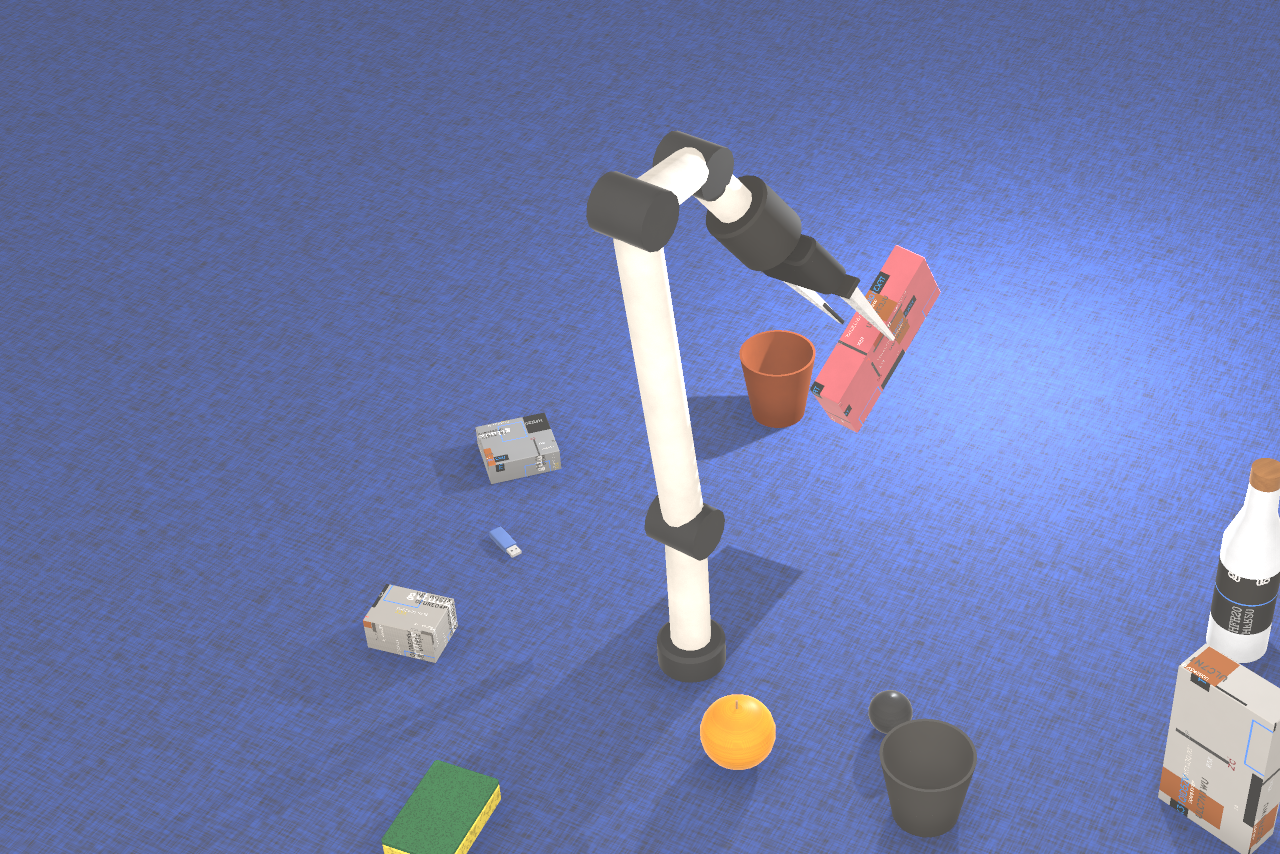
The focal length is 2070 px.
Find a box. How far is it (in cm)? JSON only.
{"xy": [518, 448], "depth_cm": 234.2}
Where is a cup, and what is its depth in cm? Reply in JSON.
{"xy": [927, 767], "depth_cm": 195.0}
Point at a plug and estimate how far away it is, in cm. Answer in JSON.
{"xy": [505, 541], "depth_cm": 225.1}
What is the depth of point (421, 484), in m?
2.35
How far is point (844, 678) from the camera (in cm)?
207.9
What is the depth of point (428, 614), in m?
2.12
